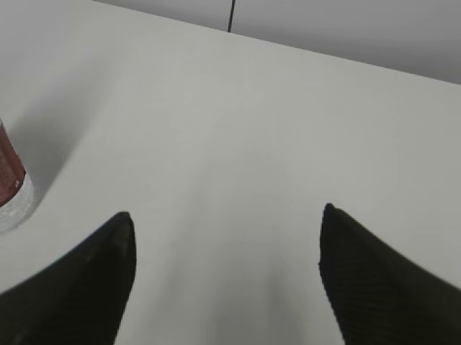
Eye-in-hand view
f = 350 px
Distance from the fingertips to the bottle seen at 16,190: 20 centimeters.
